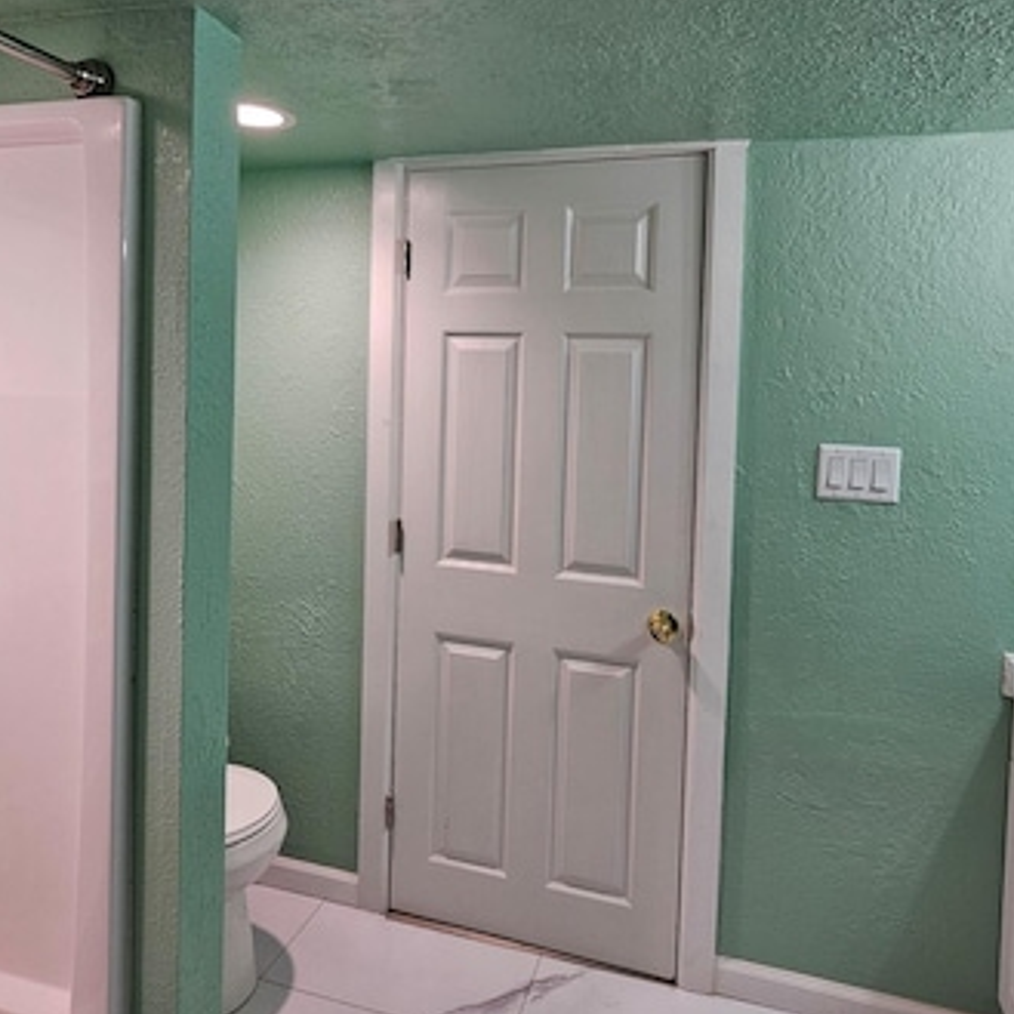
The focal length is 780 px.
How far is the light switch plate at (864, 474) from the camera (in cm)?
174.0
